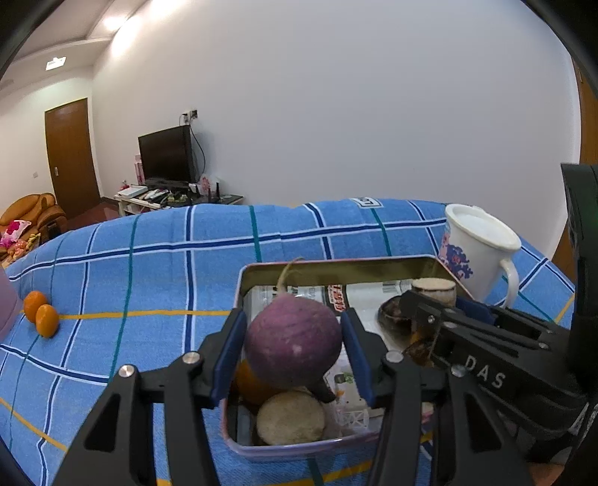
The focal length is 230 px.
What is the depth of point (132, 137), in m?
1.849
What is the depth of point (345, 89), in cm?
88.6
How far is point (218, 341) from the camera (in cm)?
8.2
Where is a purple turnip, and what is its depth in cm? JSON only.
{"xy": [293, 340], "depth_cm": 8.4}
